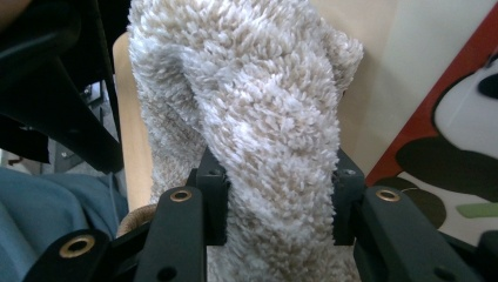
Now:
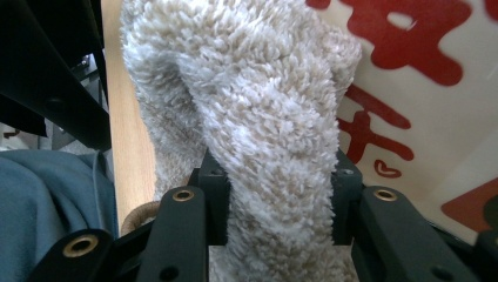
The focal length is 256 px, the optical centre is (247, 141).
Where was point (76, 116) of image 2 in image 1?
[90, 144]
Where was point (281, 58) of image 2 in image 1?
moved
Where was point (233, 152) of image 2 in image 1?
moved
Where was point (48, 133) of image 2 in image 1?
[51, 159]
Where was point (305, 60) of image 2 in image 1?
moved
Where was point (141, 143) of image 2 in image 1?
[149, 165]
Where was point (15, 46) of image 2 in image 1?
[48, 91]
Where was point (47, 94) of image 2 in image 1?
[68, 127]
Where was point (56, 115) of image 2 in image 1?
[74, 144]
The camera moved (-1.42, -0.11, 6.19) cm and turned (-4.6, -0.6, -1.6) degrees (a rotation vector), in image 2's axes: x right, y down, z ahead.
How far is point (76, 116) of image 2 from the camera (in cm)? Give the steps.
In image 1: (90, 144)
Lens distortion: small
With the camera's turn undone = (90, 144) rotated by (4.6, 0.6, 1.6) degrees = (93, 119)
Shift in x = 93 - 76 = 17 px
Pixels from centre = 93 - 247 = -154 px
Depth = (focal length * move right - pixels from centre * move ahead) / shift = (256 * (-1.42) - (-154) * 6.19) / 17 = (-363.52 - (-953.26)) / 17 = 589.74 / 17 = 34.7 cm
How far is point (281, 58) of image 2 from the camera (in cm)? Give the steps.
In image 1: it moved, so can't triangulate
Depth by eye ~ 7.3 cm
